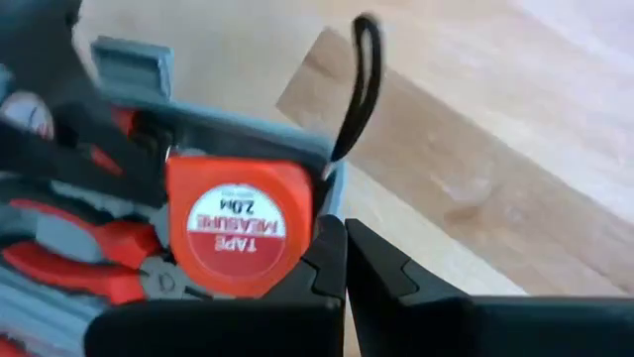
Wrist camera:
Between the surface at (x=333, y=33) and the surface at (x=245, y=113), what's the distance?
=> 5.5 centimetres
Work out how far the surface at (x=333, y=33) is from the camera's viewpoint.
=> 14.3 centimetres
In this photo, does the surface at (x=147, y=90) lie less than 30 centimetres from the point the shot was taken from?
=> yes
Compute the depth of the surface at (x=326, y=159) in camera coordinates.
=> 13.6 centimetres
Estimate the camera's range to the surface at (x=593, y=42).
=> 11.8 centimetres
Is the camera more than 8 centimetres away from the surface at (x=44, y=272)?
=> yes
